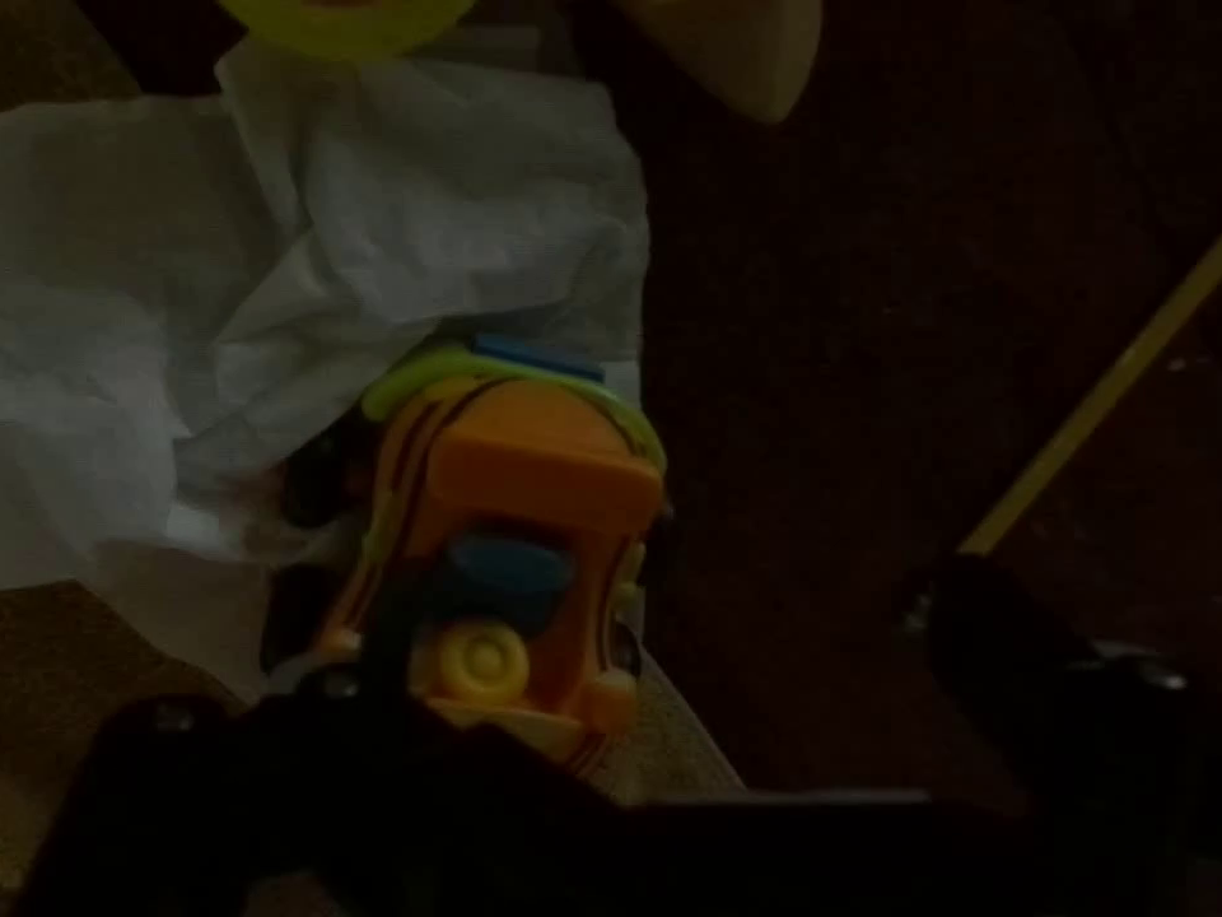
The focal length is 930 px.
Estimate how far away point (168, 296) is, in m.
0.20
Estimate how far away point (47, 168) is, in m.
0.19
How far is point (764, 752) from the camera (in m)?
0.30
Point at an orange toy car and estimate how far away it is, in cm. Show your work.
Location: (472, 609)
Endpoints: (292, 520), (641, 570)
Size in pixels = √((641 − 292)² + (570 − 520)²) = 353 px
True size ≈ 8.1 cm
Distance = focal length × true size ÷ size in pixels = 930 × 8.1 ÷ 353 = 21.3 cm
